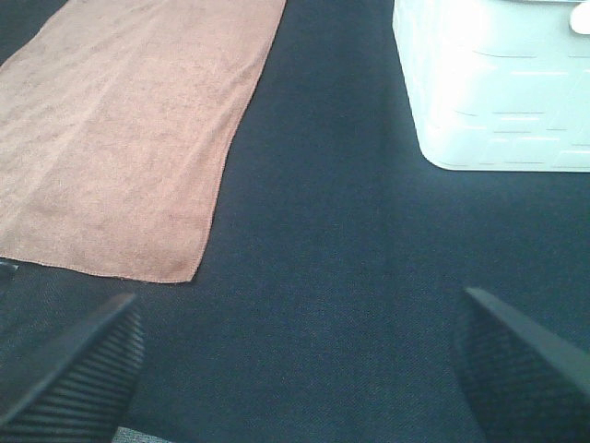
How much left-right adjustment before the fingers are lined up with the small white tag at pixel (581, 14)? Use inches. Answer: Right: 7 inches.
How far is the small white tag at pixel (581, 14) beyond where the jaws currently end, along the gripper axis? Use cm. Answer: Roughly 19 centimetres.
